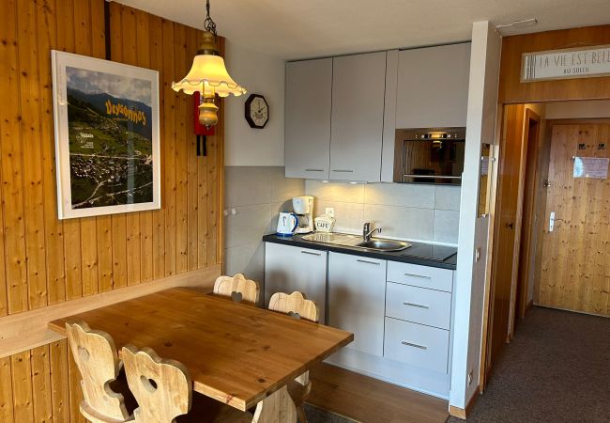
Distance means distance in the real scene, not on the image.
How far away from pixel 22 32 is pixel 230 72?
1416mm

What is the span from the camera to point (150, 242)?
2746 mm

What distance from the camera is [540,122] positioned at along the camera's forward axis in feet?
14.6

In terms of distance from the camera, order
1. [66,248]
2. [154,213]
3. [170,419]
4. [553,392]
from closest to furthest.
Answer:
[170,419], [66,248], [154,213], [553,392]

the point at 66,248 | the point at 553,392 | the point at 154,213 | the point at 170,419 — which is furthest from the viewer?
the point at 553,392

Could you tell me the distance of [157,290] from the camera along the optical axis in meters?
2.79

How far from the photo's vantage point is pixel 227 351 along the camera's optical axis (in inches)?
77.0

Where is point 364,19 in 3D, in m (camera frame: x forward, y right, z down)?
(2.63, 0.34, -1.09)

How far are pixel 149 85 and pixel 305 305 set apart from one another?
1506 millimetres

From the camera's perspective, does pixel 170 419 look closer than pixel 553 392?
Yes

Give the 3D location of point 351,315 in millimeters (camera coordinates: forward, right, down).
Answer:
(3449, 346, 771)

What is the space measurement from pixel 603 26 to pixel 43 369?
3.46 m

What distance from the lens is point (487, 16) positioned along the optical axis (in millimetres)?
2521

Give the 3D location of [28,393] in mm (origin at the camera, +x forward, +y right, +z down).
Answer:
(2223, -1325, 870)

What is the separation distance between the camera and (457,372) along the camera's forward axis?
292 cm

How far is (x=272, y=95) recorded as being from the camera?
3713 millimetres

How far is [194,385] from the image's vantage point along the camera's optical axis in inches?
66.4

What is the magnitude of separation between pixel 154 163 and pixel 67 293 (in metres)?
0.85

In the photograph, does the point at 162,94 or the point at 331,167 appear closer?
the point at 162,94

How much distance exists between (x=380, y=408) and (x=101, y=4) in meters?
2.86

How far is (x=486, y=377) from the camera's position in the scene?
3.34 m

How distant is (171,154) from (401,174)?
161 centimetres

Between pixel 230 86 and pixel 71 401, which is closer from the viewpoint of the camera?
pixel 230 86
